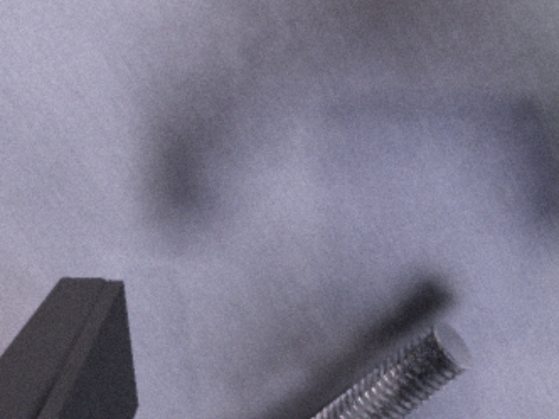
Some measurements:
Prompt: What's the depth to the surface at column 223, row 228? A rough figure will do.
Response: 15 centimeters

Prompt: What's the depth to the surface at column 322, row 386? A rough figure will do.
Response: 17 centimeters

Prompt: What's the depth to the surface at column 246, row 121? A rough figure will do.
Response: 14 centimeters

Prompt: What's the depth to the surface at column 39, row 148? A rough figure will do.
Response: 15 centimeters

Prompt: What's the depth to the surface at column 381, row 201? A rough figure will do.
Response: 15 centimeters

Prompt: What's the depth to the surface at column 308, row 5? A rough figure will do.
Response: 13 centimeters

